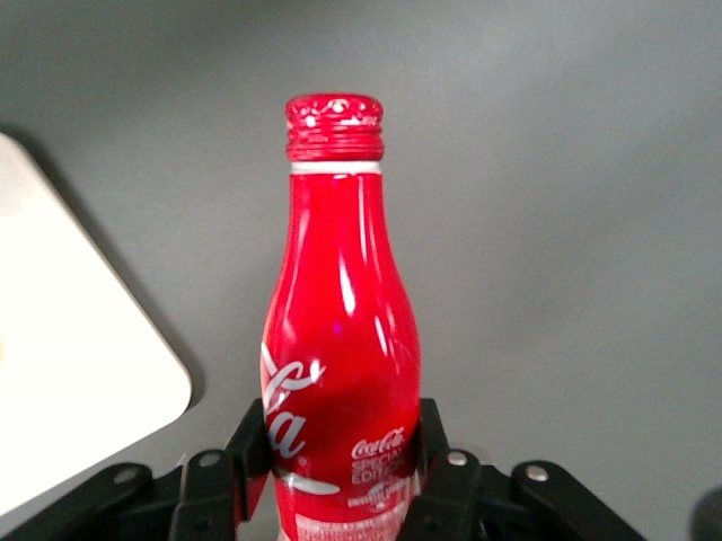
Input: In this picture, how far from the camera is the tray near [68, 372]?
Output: approx. 35.8 cm
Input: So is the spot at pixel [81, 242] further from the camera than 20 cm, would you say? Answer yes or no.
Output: yes
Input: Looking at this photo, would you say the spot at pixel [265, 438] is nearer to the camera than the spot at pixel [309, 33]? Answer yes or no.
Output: yes
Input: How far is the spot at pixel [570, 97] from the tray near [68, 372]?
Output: approx. 46.0 cm
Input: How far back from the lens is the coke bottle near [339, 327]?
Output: approx. 11.0 cm
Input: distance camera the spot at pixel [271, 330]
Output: approx. 11.9 cm
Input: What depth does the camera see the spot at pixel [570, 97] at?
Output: approx. 33.1 cm
